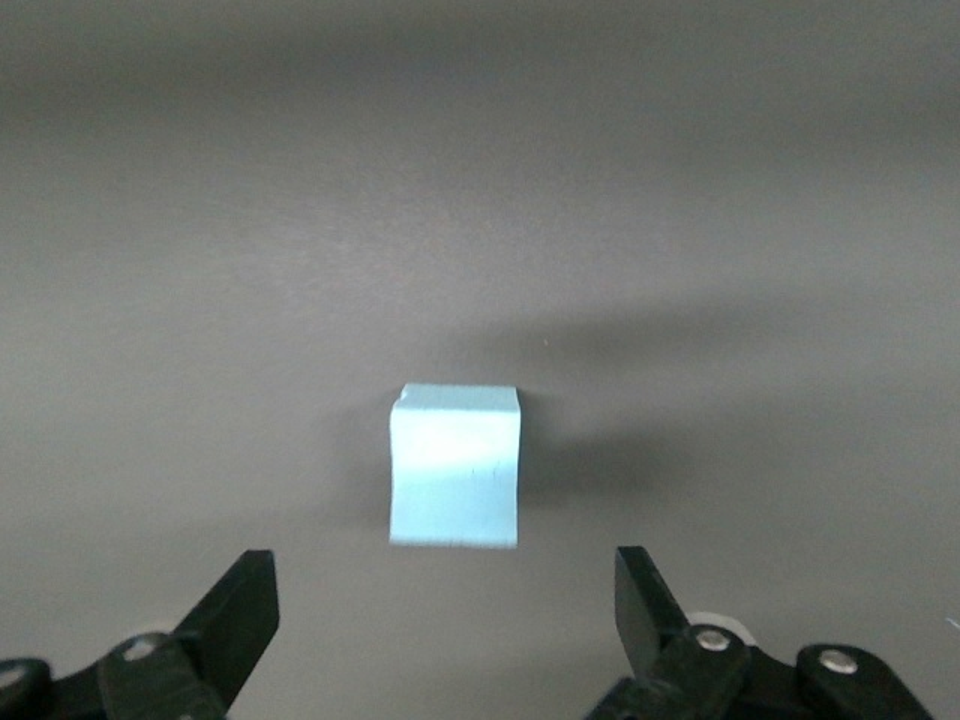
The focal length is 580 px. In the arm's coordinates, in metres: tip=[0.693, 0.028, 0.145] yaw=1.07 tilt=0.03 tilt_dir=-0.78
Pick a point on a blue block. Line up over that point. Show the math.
Blue block: at (455, 434)
Going straight down, the gripper lands at: (463, 482)
Gap right in the picture: about -0.003 m
Gap up in the picture: about 0.022 m
Picture right, in the arm's axes = (cos(yaw), sin(yaw)) = (cos(1.07), sin(1.07)) = (0.480, 0.877)
Picture up, in the arm's axes = (-sin(yaw), cos(yaw)) = (-0.877, 0.480)
Move = gap right * picture right + gap up * picture up = -0.003 * (0.480, 0.877) + 0.022 * (-0.877, 0.480) = (-0.021, 0.008) m
Goal = tip + move = (0.693, 0.028) + (-0.021, 0.008) = (0.672, 0.036) m
Distance to move = sqrt((-0.021)^2 + 0.008^2) = 0.022 m
Lined up already (within 0.02 m)? 0.022 >= 0.02, so no
